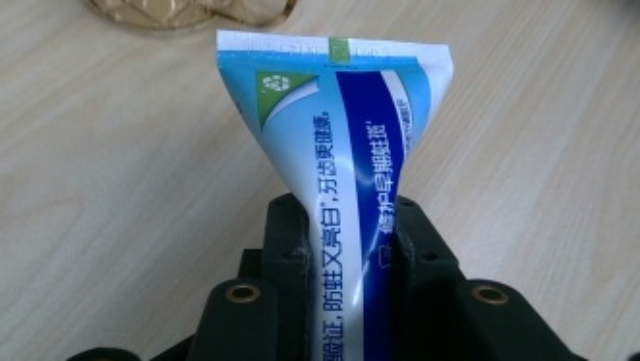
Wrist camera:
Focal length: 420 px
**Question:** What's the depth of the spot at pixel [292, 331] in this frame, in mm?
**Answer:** 77mm

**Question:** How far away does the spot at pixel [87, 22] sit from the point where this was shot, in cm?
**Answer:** 15.7cm

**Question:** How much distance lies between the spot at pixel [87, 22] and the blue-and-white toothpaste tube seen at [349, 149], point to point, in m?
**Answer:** 0.129m

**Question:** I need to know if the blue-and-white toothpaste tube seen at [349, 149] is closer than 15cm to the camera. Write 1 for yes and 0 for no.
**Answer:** 1

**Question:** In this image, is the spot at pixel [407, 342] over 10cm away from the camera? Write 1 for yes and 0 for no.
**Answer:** 0

